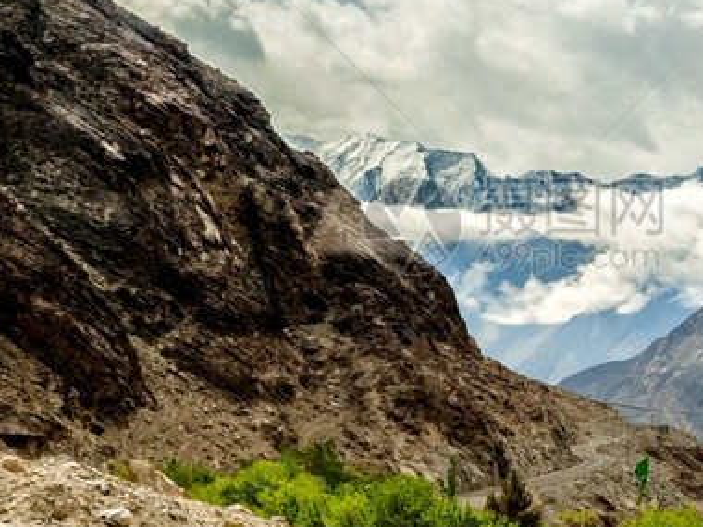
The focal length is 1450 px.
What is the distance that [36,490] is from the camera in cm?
1873

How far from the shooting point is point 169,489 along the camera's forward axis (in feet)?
138

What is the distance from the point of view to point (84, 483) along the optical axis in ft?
69.2

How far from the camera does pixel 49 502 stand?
18.6 m
